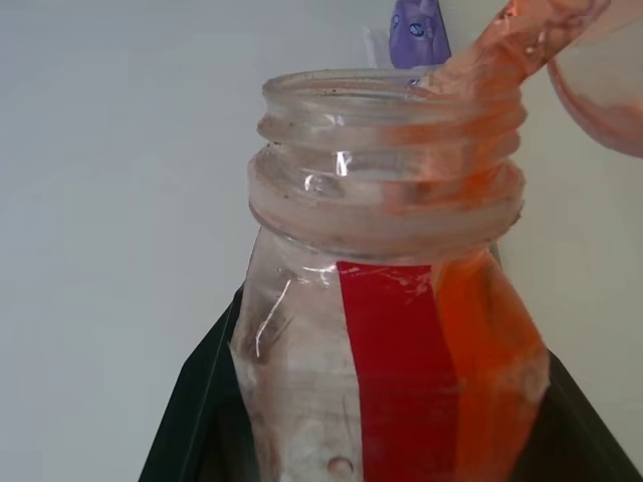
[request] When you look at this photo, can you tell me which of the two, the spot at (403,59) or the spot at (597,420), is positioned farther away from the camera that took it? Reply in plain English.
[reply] Of the spot at (403,59) and the spot at (597,420), the one with the larger depth is the spot at (403,59).
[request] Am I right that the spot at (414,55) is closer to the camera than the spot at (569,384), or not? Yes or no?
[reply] no
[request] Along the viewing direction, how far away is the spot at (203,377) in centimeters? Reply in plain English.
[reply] The depth of the spot at (203,377) is 6.6cm.
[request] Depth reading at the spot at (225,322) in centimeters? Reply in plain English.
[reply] The distance from the camera to the spot at (225,322) is 7.4cm.
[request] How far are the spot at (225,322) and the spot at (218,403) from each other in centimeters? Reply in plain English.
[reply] The estimated distance from the spot at (218,403) to the spot at (225,322) is 1.6cm.
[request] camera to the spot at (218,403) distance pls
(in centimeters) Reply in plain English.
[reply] The image puts the spot at (218,403) at a depth of 6.3cm.
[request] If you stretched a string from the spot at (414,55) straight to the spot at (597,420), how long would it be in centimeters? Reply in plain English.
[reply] The direct distance between the spot at (414,55) and the spot at (597,420) works out to 53.1cm.
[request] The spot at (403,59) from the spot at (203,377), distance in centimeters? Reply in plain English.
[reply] The segment joining the spot at (403,59) and the spot at (203,377) has a length of 54.6cm.
